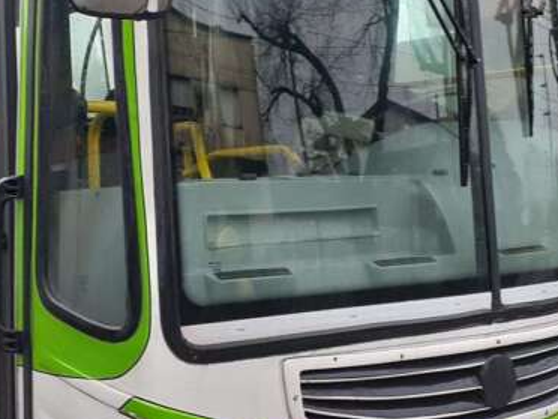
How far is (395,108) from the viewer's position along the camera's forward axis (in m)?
3.35

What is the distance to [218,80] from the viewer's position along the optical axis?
3016mm

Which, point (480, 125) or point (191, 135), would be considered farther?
point (480, 125)

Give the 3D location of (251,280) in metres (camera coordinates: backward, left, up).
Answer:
(-2.98, 0.07, -0.18)

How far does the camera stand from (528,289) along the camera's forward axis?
3.55m

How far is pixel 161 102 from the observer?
2891mm

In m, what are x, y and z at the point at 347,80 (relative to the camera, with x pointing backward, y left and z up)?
(-3.26, -0.19, 0.36)

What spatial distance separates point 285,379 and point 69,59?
3.21ft

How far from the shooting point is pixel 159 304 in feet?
9.28

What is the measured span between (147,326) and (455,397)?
96cm

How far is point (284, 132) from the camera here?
3.12m

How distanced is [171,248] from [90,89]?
46cm

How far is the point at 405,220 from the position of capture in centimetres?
331

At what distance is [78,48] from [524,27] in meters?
1.47

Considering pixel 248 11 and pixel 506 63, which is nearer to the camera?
pixel 248 11

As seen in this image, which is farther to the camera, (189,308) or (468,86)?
(468,86)

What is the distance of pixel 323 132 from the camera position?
319cm

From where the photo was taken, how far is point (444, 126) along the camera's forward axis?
11.3 ft

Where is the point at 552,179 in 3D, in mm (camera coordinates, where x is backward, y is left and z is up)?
(-3752, -852, 95)

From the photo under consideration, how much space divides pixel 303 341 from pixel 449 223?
25.0 inches

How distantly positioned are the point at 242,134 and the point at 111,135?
0.35m
